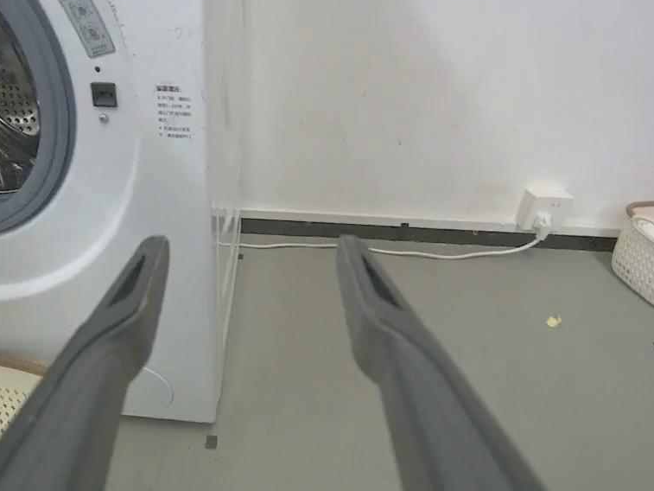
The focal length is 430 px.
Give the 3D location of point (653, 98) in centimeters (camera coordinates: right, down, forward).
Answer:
(66.1, -30.2, 96.4)

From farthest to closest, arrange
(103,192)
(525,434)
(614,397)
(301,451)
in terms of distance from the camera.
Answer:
(614,397)
(525,434)
(301,451)
(103,192)

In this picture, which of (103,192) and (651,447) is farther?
(651,447)

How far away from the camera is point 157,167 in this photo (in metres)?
0.368

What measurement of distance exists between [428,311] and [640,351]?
379mm

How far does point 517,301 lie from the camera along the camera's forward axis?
3.171 feet

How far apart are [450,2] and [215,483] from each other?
0.898 metres

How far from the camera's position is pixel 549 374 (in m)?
0.810

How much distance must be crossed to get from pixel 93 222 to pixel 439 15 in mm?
742

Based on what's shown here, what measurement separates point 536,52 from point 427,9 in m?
0.237

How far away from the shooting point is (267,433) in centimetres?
63.0

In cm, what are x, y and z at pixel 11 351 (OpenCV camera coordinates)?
(-40.7, 14.1, 48.7)

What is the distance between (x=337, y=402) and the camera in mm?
693

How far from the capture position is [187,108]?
34.2cm

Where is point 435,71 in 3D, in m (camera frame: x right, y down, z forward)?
(0.214, -0.349, 0.884)

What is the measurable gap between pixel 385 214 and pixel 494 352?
0.373 metres

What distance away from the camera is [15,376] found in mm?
479

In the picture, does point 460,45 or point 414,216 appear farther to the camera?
point 414,216

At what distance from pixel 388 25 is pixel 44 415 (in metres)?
0.904

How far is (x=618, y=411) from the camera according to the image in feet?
2.519

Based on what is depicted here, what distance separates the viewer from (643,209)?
3.484 ft

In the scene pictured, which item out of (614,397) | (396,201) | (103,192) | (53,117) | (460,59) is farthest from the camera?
(396,201)

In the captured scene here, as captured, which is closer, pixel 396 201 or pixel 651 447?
pixel 651 447
